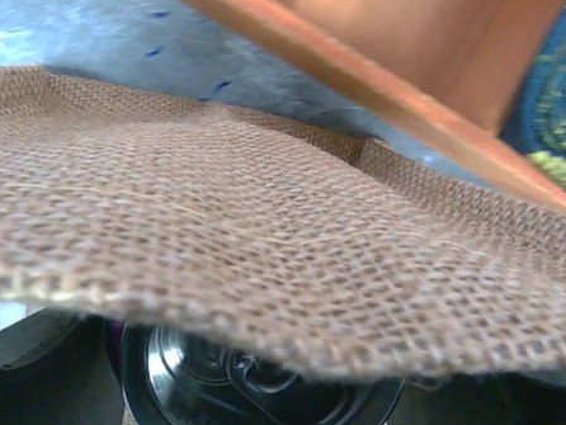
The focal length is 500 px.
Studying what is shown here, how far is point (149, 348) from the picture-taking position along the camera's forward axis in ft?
0.31

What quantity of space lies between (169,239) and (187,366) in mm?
43

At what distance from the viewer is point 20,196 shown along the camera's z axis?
0.06 m

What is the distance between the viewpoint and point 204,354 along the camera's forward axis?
3.76 inches

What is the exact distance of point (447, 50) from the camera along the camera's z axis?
0.19 metres

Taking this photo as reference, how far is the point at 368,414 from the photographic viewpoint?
0.10m

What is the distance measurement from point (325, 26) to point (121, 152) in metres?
0.12

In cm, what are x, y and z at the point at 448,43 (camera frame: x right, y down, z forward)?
(6.4, -6.5, 19.4)

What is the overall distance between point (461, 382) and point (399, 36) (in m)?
0.14

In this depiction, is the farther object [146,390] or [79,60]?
[79,60]

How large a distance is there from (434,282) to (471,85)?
136mm

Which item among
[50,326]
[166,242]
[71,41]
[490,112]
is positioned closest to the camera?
[166,242]

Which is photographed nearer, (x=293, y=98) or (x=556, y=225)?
(x=556, y=225)

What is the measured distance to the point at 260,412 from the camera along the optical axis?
0.10 meters

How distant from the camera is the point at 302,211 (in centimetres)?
8.2

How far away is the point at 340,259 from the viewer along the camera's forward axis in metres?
0.07

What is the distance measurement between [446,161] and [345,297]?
15.3 cm

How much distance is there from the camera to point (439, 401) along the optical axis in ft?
0.31

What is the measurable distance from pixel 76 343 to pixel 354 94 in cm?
12.0

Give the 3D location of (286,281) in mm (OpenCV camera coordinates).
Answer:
(0, 9, 62)

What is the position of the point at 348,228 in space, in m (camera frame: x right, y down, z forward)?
(0.010, 0.003, 0.079)

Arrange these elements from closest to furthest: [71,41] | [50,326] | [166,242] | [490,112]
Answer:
[166,242], [50,326], [490,112], [71,41]

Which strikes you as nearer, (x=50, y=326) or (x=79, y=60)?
(x=50, y=326)
